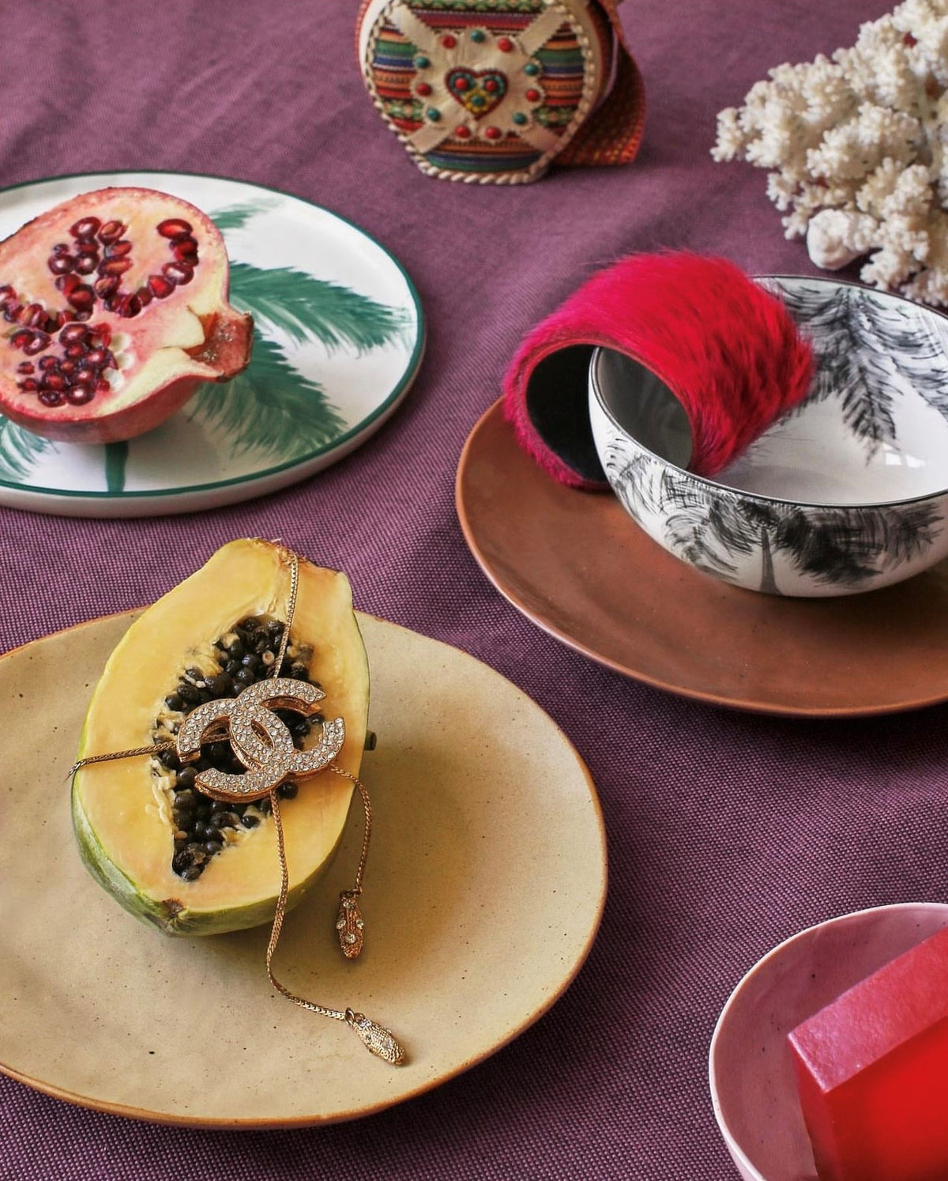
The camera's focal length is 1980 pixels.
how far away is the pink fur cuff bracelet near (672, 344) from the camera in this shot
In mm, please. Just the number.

827

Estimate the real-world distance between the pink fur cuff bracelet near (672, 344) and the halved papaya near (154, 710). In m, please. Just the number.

0.270

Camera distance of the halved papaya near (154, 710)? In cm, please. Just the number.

71.8

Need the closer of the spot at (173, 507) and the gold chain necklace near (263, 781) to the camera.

gold chain necklace near (263, 781)

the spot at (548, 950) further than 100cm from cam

no

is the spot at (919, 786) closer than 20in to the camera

no

